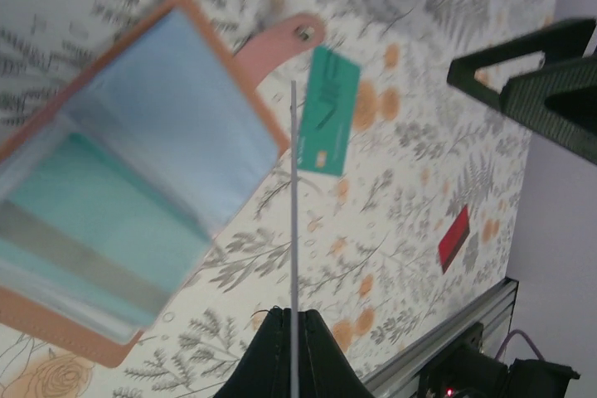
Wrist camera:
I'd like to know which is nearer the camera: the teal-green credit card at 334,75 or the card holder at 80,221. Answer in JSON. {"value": "card holder"}
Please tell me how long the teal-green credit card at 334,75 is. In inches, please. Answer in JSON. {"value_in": 3.3}
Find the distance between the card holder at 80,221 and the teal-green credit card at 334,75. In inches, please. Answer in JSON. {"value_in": 7.3}
